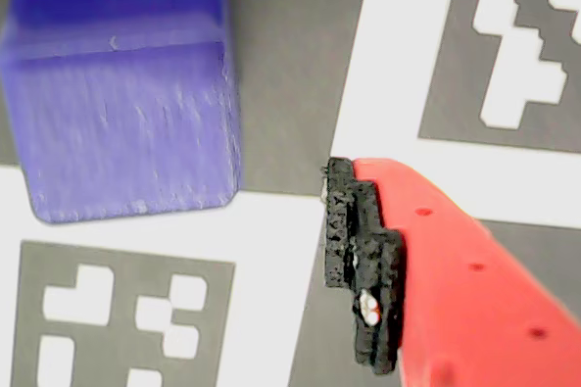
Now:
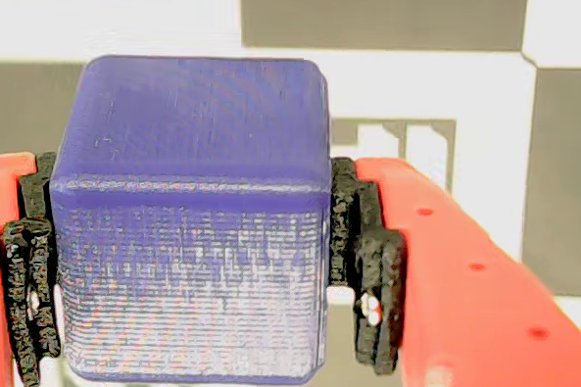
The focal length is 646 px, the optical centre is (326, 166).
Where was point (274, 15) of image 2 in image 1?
out of view
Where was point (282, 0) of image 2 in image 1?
out of view
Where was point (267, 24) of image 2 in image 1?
out of view
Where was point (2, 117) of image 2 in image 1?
out of view
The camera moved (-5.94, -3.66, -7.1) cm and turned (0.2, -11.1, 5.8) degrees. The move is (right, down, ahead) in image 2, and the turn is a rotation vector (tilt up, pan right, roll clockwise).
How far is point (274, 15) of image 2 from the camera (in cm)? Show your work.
Same point in image 1: out of view, so can't triangulate
Depth ≈ 15.2 cm
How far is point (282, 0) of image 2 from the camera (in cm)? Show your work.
Same point in image 1: out of view, so can't triangulate
Depth ≈ 15.0 cm
